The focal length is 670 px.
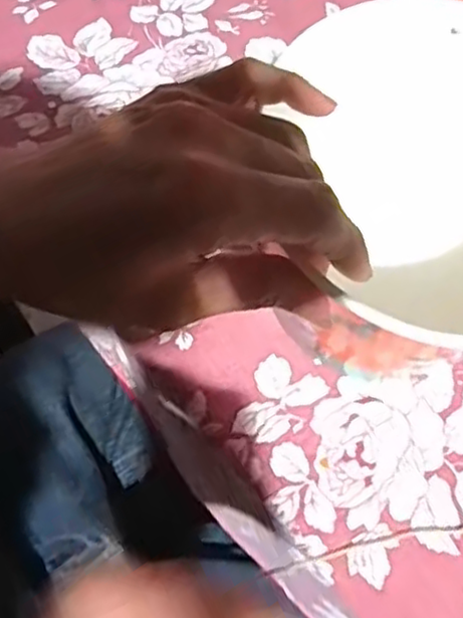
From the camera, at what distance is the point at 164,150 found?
21.2cm

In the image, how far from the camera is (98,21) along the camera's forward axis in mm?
439

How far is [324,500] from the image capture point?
1.184ft

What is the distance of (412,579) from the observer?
353mm

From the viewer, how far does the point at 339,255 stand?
243 millimetres

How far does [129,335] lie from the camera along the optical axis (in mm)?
382

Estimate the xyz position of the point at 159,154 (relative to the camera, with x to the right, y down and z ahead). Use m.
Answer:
(-0.024, -0.051, 0.211)

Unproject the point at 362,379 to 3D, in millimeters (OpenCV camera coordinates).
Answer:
(69, 32, 378)

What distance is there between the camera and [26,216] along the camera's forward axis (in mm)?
227

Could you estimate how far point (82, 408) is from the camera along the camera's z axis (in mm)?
589

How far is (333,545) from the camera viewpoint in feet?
1.165
